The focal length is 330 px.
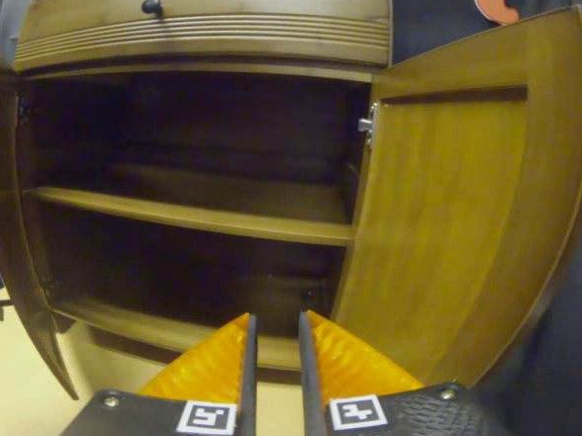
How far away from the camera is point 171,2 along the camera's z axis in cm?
26.5

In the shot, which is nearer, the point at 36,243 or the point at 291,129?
the point at 36,243

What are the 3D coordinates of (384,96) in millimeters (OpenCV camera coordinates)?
(91, -128, 271)

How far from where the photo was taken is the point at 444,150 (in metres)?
0.170

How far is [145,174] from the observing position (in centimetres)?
56.5

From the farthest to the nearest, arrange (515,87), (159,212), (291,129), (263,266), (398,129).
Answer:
(263,266)
(291,129)
(159,212)
(398,129)
(515,87)

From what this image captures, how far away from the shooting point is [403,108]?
0.764ft

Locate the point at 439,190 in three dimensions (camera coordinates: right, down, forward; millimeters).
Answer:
(91, -17, 177)

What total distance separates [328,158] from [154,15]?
449 mm

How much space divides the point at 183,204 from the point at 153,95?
0.358 metres

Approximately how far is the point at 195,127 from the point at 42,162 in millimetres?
329

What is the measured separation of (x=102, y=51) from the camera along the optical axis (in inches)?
11.13

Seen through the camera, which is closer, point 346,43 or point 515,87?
point 515,87

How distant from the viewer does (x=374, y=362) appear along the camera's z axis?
101mm

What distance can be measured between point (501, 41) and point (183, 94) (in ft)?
2.071

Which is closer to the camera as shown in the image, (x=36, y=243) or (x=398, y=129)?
(x=398, y=129)

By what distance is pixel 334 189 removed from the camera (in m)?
0.603

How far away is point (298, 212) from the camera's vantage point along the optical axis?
453 mm

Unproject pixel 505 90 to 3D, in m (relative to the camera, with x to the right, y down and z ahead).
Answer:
(0.095, -0.059, 0.105)

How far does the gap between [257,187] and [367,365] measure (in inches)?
18.92

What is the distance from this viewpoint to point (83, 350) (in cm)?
47.3

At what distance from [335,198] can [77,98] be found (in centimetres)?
52.6

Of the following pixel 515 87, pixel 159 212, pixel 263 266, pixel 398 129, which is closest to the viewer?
pixel 515 87
